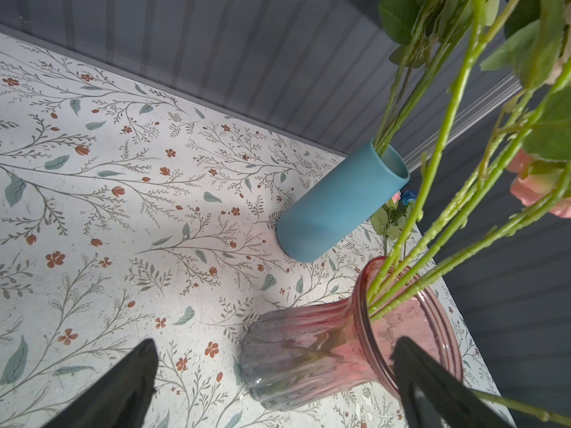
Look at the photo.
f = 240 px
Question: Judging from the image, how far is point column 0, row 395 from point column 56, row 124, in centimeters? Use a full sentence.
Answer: Point column 56, row 124 lies at a distance from point column 0, row 395 of about 29.8 cm.

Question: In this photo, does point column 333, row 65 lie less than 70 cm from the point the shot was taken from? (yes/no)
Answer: Yes.

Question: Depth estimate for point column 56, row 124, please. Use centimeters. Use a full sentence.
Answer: In this image, the depth of point column 56, row 124 is roughly 31.7 cm.

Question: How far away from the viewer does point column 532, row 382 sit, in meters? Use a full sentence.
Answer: The z-distance from the camera to point column 532, row 382 is 0.563 m.

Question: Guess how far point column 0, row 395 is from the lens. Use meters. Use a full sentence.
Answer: Point column 0, row 395 is at a depth of 0.188 m.

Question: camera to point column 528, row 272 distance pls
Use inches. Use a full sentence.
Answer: The range from the camera to point column 528, row 272 is 23.0 in.

